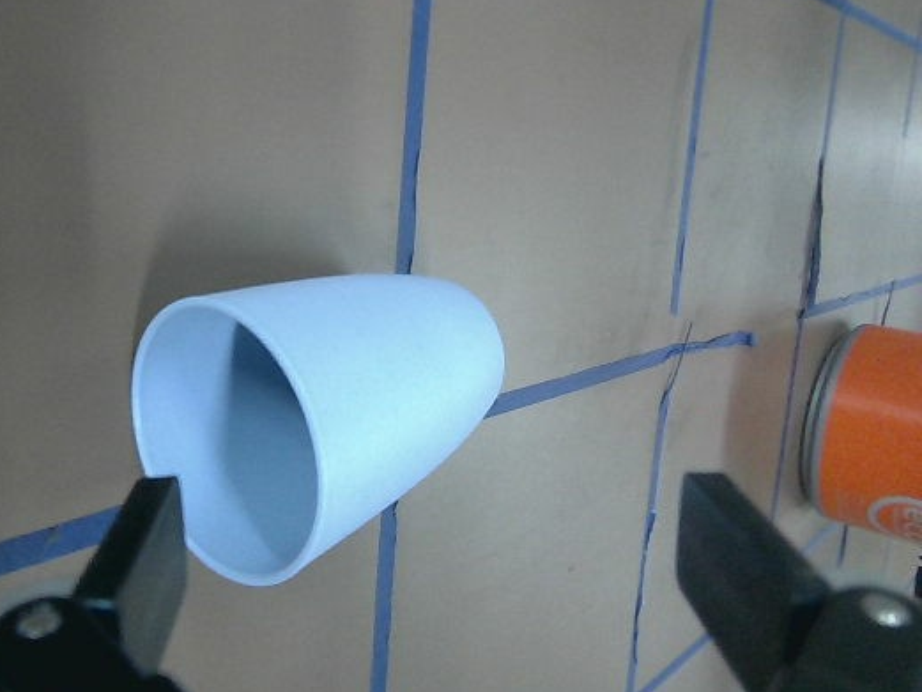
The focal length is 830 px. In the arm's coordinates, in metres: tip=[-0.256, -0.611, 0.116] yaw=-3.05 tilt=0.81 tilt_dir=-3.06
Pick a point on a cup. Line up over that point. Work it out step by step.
Cup: pixel (255, 427)
Going straight down, the gripper lands at: (133, 368)
Error right in the picture ~ 0.036 m
Error up in the picture ~ -0.026 m
Picture right, in the arm's axes = (cos(yaw), sin(yaw)) = (cos(-3.05), sin(-3.05)) = (-0.996, -0.091)
Picture up, in the arm's axes = (-sin(yaw), cos(yaw)) = (0.091, -0.996)
Move = error right * picture right + error up * picture up = 0.036 * (-0.996, -0.091) + (-0.026) * (0.091, -0.996) = (-0.038, 0.023) m
Goal = tip + move = (-0.256, -0.611) + (-0.038, 0.023) = (-0.294, -0.588) m
Length of the move = sqrt((-0.038)**2 + 0.023**2) = 0.044 m
Lined up before the move (within 0.02 m)? 0.044 >= 0.02, so no
